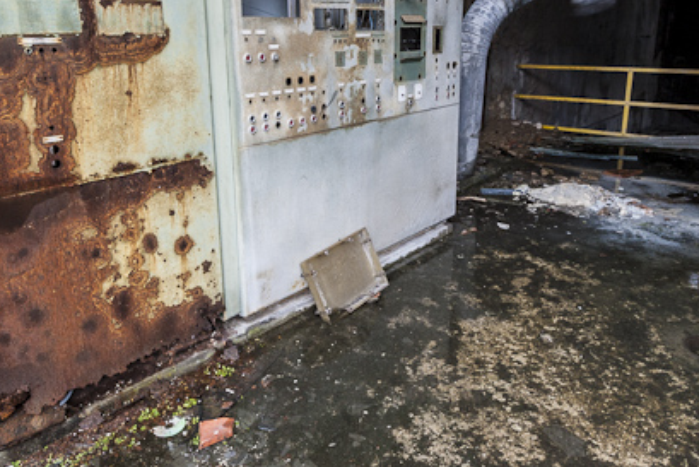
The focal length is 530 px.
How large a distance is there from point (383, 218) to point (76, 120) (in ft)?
6.62

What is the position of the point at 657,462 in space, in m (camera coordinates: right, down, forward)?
(1.14, 0.83, 2.10)

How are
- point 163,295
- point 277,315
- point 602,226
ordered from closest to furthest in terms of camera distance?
1. point 163,295
2. point 277,315
3. point 602,226

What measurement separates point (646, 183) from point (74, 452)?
530 centimetres

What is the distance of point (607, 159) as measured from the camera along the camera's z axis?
6.19 meters

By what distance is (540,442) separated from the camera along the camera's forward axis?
2194 millimetres

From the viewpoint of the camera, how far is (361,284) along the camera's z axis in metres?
3.20

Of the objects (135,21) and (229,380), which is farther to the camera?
(229,380)

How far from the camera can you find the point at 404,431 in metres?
2.25

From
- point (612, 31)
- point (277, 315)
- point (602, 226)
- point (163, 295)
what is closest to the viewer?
point (163, 295)

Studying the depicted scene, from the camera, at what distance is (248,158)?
8.35 feet

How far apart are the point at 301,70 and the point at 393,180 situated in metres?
1.12

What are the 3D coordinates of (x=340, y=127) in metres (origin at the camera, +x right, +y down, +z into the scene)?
(-0.05, -0.62, 2.97)

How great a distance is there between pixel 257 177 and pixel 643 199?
3.86 metres

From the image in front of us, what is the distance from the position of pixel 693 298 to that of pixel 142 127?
319 cm

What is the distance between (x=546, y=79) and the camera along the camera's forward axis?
7431mm

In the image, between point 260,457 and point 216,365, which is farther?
point 216,365

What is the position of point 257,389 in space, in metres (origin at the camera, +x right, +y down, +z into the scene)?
(-0.42, 0.68, 2.49)

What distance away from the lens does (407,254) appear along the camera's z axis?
3764 millimetres

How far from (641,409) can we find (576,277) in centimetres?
123

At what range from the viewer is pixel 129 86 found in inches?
82.9

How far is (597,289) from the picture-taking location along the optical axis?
3.33 m

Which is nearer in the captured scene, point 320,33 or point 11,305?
point 11,305
